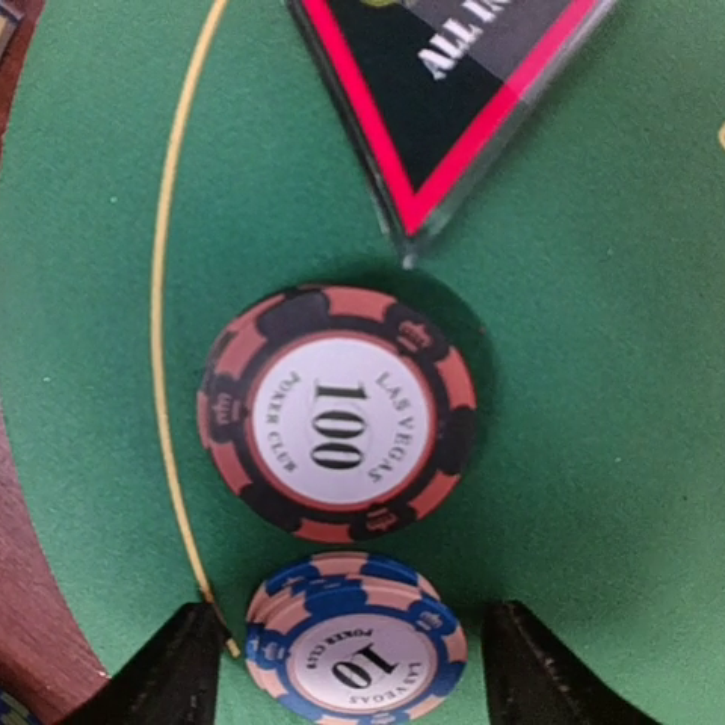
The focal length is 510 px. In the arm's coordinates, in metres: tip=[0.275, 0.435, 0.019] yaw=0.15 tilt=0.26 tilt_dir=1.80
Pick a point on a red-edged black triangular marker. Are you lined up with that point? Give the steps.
Red-edged black triangular marker: at (434, 79)
Going straight down, the gripper lands at: (351, 633)
Error right in the picture ≈ 0.014 m
Error up in the picture ≈ 0.096 m
Picture right, in the arm's axes = (cos(yaw), sin(yaw)) = (cos(0.15), sin(0.15)) = (0.989, 0.149)
Picture up, in the arm's axes = (-sin(yaw), cos(yaw)) = (-0.149, 0.989)
Move = error right × picture right + error up × picture up = 0.014 × (0.989, 0.149) + 0.096 × (-0.149, 0.989) = (0.000, 0.097) m
New position = tip + move = (0.275, 0.435) + (0.000, 0.097) = (0.275, 0.532) m
Distance to move = √(0.000² + 0.097²) = 0.097 m
Lined up (within 0.02 m)? 0.097 ≥ 0.02, so no
